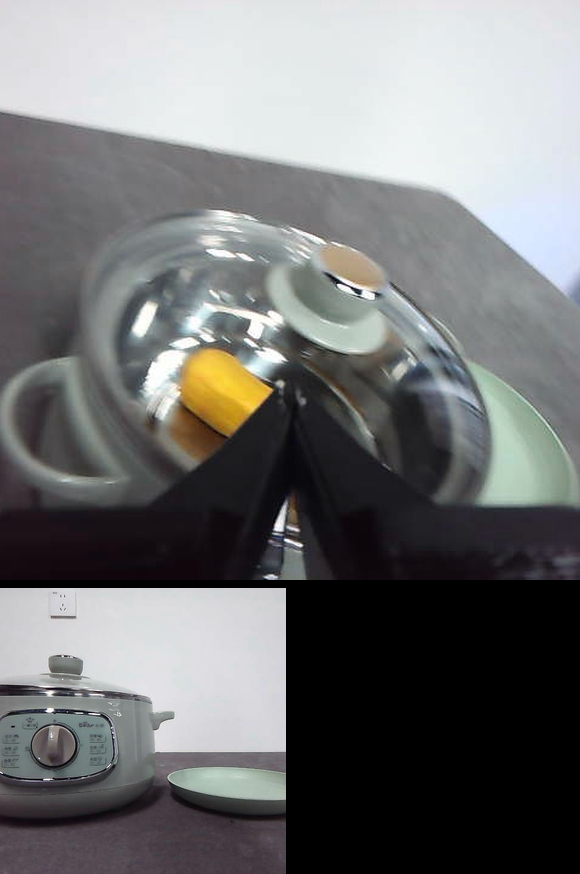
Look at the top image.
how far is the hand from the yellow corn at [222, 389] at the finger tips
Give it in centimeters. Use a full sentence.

Distance from the claw tips to the yellow corn at [222, 389] is estimated at 21.6 cm.

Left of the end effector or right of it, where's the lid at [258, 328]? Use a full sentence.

Horizontally, the lid at [258, 328] is offset from the gripper to the left.

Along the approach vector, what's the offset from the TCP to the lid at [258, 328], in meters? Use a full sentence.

For the fingertips to be even with the lid at [258, 328], the arm must advance 0.239 m.

